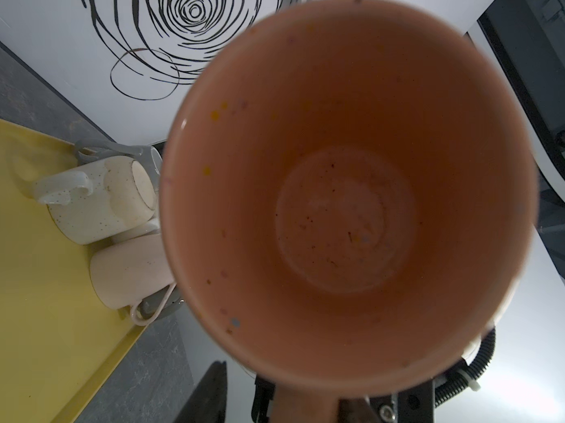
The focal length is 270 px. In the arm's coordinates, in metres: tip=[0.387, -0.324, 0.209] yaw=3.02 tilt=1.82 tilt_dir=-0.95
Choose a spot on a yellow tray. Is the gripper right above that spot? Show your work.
Yellow tray: at (9, 343)
Going straight down, the gripper lands: left of the picture
Error right in the picture ≈ -0.074 m, ignoring height (the point only appears right of the landing spot because of the viewpoint)
Error up in the picture ≈ 0.132 m
Picture right, in the arm's axes = (cos(yaw), sin(yaw)) = (cos(3.02), sin(3.02)) = (-0.993, 0.121)
Picture up, in the arm's axes = (-sin(yaw), cos(yaw)) = (-0.121, -0.993)
Move = error right * picture right + error up * picture up = -0.074 * (-0.993, 0.121) + 0.132 * (-0.121, -0.993) = (0.058, -0.140) m
Target = tip + move = (0.387, -0.324) + (0.058, -0.140) = (0.445, -0.464) m
Length of the move = sqrt(0.058^2 + (-0.140)^2) = 0.152 m
Lined up (within 0.02 m)? 0.152 >= 0.02, so no
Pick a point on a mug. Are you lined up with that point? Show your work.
Mug: at (98, 197)
Going straight down, the gripper lands: left of the picture
Error right in the picture ≈ -0.201 m, ignoring height (the point only appears right of the landing spot because of the viewpoint)
Error up in the picture ≈ 0.192 m
Picture right, in the arm's axes = (cos(yaw), sin(yaw)) = (cos(3.02), sin(3.02)) = (-0.993, 0.121)
Picture up, in the arm's axes = (-sin(yaw), cos(yaw)) = (-0.121, -0.993)
Move = error right * picture right + error up * picture up = -0.201 * (-0.993, 0.121) + 0.192 * (-0.121, -0.993) = (0.176, -0.215) m
Target = tip + move = (0.387, -0.324) + (0.176, -0.215) = (0.563, -0.539) m
Length of the move = sqrt(0.176^2 + (-0.215)^2) = 0.278 m
Lined up (within 0.02 m)? 0.278 >= 0.02, so no
